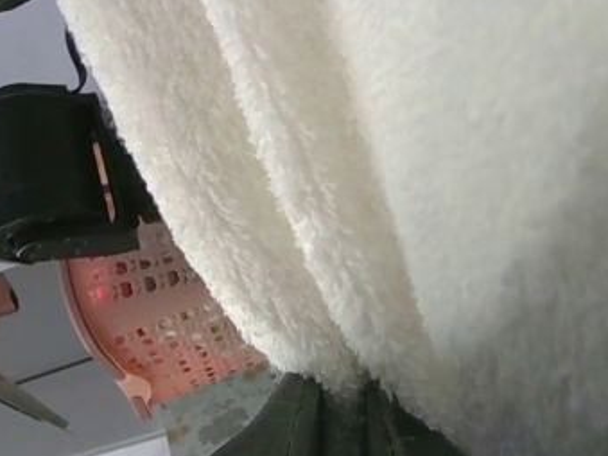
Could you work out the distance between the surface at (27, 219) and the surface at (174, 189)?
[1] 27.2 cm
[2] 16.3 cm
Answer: 1
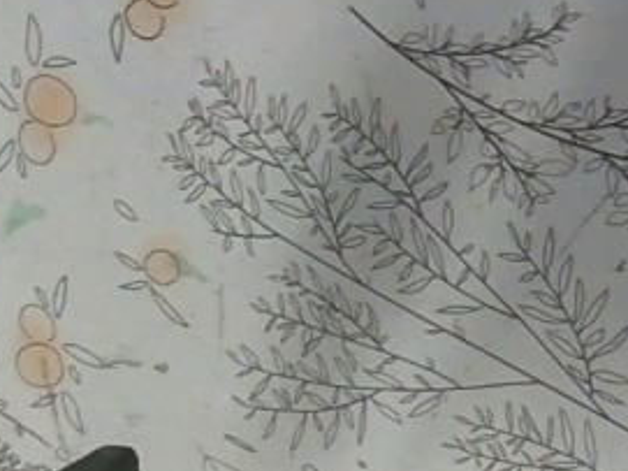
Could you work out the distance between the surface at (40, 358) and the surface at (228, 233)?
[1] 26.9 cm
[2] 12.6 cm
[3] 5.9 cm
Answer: 3
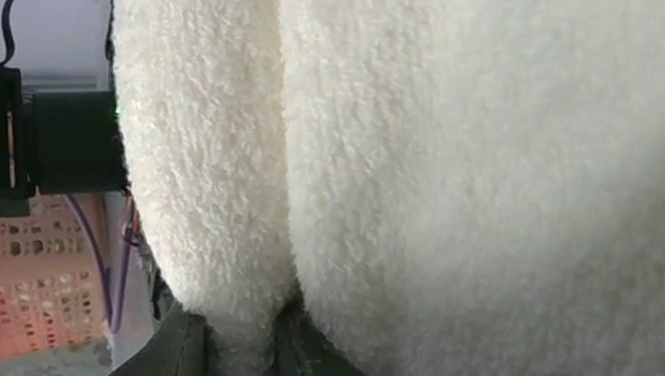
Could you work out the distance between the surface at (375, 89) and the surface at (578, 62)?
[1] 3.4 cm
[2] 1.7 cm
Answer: 1
